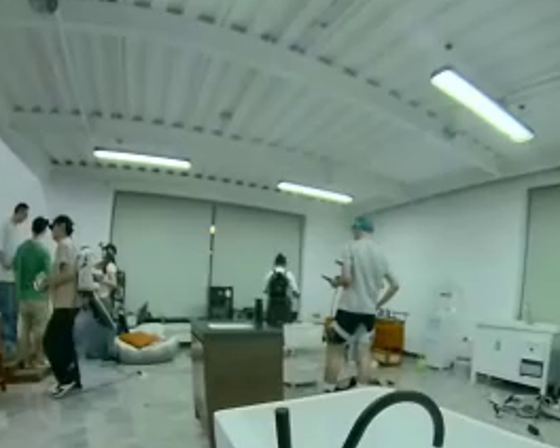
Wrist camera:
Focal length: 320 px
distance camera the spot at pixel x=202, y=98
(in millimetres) 3681
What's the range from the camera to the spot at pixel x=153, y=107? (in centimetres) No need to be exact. 390
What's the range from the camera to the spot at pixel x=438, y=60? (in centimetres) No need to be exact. 241
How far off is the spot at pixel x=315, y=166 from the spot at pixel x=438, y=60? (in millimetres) 2759
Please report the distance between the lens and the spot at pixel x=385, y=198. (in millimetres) 5513
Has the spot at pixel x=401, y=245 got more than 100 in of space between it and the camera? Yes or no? Yes.
